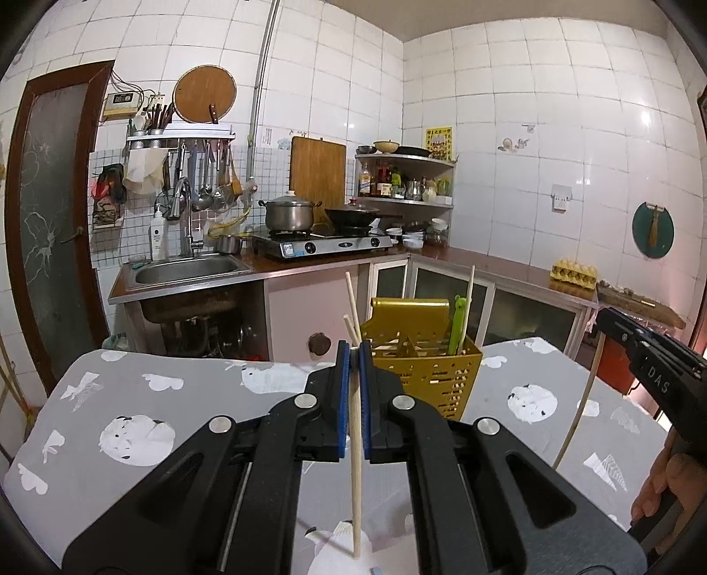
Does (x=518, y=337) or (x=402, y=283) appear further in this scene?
(x=402, y=283)

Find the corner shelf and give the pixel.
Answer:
[404,158]

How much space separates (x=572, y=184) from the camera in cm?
122.4

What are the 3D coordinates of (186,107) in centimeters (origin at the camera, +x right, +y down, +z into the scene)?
(-87.9, -91.7, 102.0)

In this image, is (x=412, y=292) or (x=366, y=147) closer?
(x=412, y=292)

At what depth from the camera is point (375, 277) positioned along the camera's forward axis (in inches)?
57.68

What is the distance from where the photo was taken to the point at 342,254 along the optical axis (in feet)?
4.520

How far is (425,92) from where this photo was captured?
1872mm

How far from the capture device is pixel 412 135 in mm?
2075

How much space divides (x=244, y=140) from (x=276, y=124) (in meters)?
0.238

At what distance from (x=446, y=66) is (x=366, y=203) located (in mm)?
1424

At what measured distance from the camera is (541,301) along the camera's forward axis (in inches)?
41.67

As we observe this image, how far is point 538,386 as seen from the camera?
398mm

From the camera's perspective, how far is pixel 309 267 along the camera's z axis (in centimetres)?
114.9

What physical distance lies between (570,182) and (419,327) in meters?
1.703

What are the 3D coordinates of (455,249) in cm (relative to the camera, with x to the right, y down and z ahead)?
(74.6, -23.8, 189.6)

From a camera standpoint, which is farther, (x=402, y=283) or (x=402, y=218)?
(x=402, y=218)

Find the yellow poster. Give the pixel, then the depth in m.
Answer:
(439, 143), 1.907 m

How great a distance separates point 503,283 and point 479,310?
0.675ft
